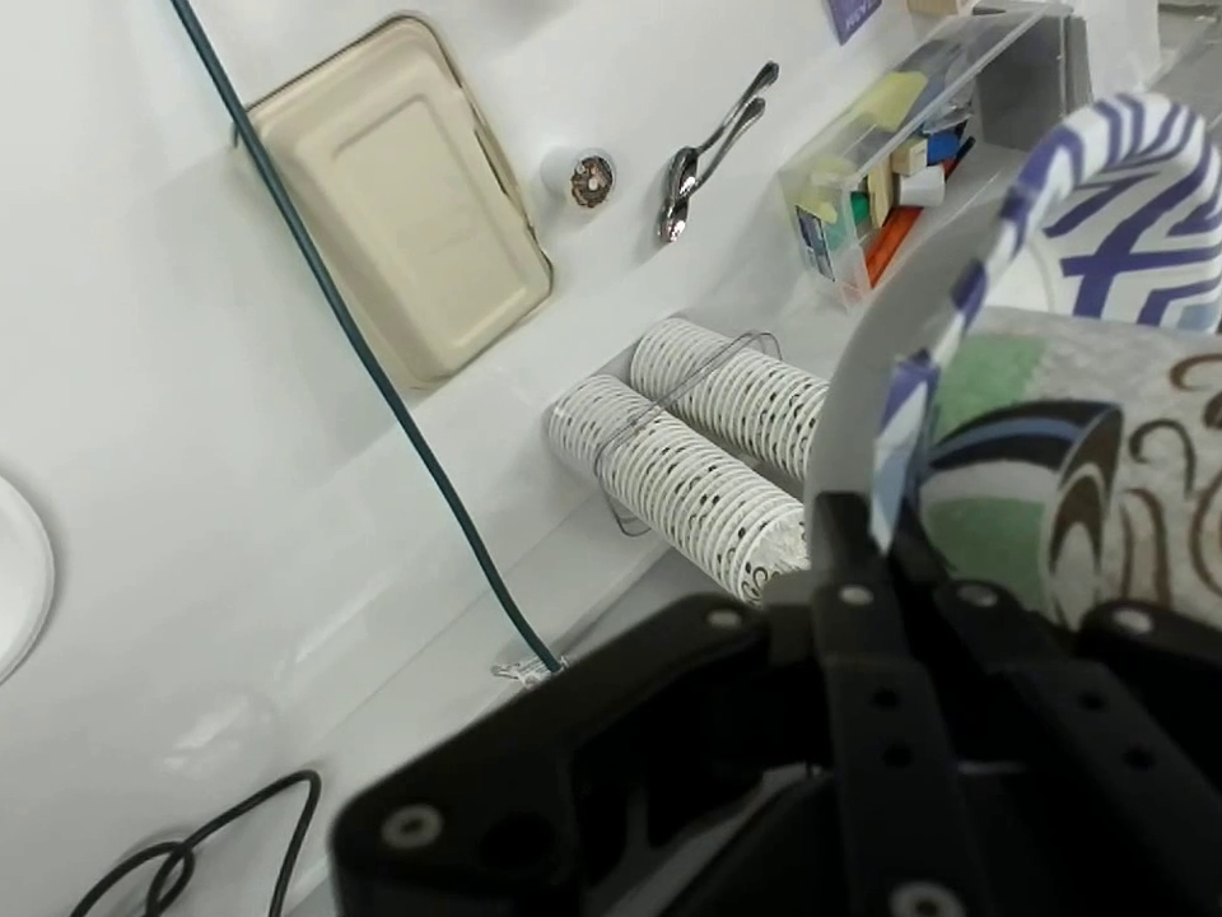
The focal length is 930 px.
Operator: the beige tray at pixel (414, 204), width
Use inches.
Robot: Roughly 5.5 in.
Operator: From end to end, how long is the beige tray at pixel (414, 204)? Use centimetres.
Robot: It comes to about 21.6 cm.
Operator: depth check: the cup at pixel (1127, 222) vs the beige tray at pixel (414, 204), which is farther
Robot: The beige tray lies farther out.
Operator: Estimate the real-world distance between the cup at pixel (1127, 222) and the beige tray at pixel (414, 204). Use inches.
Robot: My estimate is 19.9 in.
